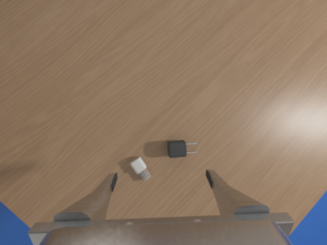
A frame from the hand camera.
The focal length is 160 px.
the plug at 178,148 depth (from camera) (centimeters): 22.0
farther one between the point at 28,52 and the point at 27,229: point at 27,229
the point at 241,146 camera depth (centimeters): 25.8
